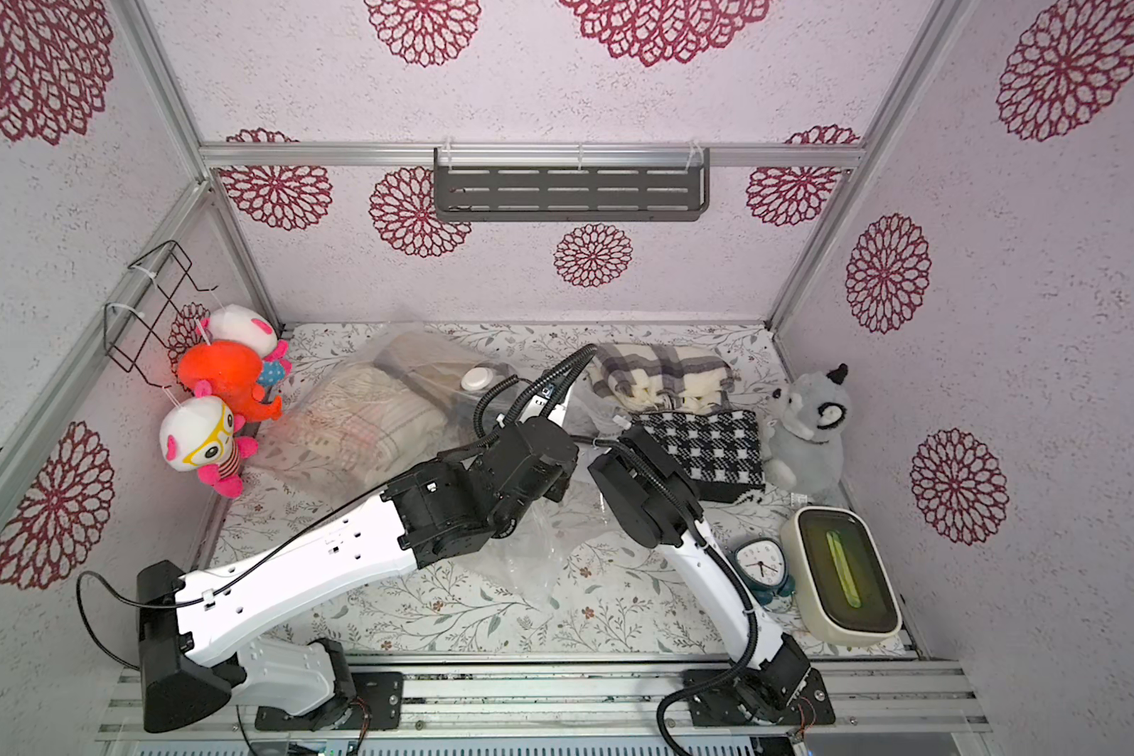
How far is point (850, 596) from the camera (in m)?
0.793
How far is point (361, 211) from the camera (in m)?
1.056
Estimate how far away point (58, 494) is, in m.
0.671
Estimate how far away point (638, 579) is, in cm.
86.9
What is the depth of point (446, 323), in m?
1.239
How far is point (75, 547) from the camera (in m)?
0.700
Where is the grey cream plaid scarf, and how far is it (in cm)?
(677, 378), 106.7 cm
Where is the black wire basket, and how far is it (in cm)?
(156, 293), 80.6 cm
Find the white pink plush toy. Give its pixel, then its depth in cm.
(231, 323), 96.1 cm
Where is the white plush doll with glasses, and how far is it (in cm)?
(196, 434), 81.1 cm
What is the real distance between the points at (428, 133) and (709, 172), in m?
0.495
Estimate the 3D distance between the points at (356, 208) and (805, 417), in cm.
89.4
